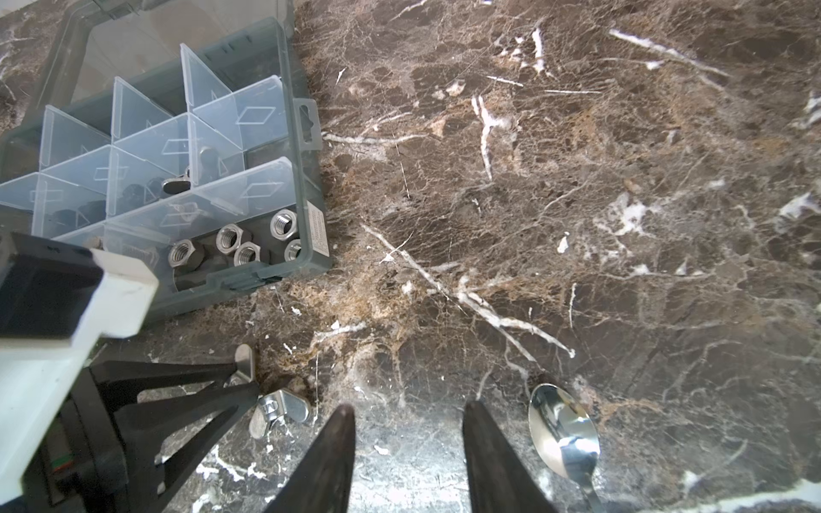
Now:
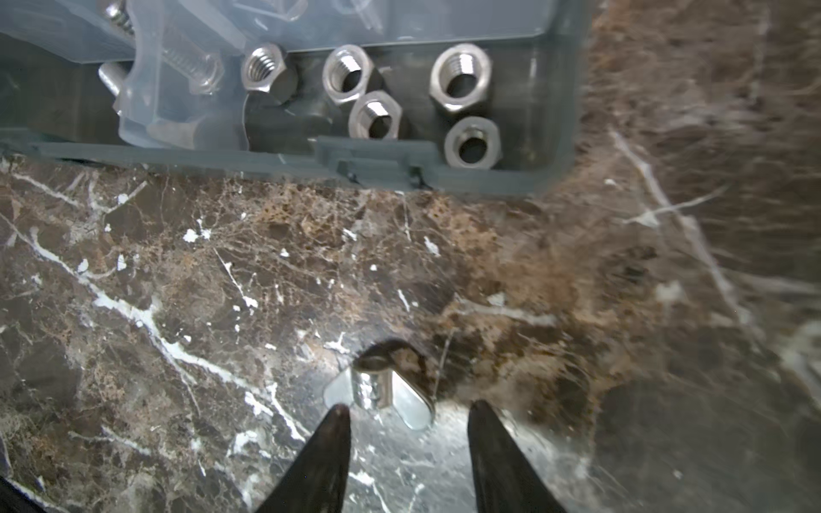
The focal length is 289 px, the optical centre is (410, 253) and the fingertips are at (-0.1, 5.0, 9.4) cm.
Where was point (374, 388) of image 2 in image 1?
[273, 405]
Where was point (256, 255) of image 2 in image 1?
[192, 360]
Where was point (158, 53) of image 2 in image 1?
[121, 260]
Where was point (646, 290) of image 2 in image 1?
[398, 290]
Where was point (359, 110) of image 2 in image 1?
[238, 254]
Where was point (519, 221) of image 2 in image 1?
[335, 280]
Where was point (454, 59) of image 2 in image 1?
[279, 217]
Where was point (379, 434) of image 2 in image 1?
[291, 444]
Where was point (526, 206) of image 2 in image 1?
[336, 271]
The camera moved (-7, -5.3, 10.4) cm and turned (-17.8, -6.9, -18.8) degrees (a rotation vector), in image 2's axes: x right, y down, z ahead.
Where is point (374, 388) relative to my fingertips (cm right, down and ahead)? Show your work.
In image 1: (273, 405)
Lens distortion: small
Corrected for the turn = (273, 405) rotated by (17.8, 6.9, 18.8) degrees = (300, 262)
Parallax in y = 262 − 388 = -126 px
Pixels from centre = 262 − 253 = 9 px
Depth = (focal length × move down − pixels from centre × move ahead) ÷ parallax = (289 × (-5.3) − 9 × 10.4) ÷ (-126) = (-1531.7 − 93.6) ÷ (-126) = -1625.3 ÷ (-126) = 12.9 cm
Right of the camera ≈ -1.6 cm
Down from the camera ≈ 5.6 cm
From the fingertips = (right, down, depth) − fingertips = (-1.6, 5.6, 12.9) − (-0.1, 5.0, 9.4) = (-1.5, 0.6, 3.5) cm
If I closed now, would that point be between the fingertips? no
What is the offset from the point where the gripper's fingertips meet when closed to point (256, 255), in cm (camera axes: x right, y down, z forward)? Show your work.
In image 1: (192, 360)
Lens distortion: small, but non-square pixels can throw off triangulation
Depth ≈ 15.9 cm
Right of the camera = (x − centre x) × depth ÷ focal length = (256 − 410) × 15.9 ÷ 289 = -8.5 cm
Down from the camera = (y − centre y) × depth ÷ focal length = (255 − 253) × 15.9 ÷ 289 = 0.1 cm
From the fingertips = (right, down, depth) − fingertips = (-8.5, 0.1, 15.9) − (-0.1, 5.0, 9.4) = (-8.4, -4.9, 6.5) cm
If I closed now, would that point be between the fingertips? no
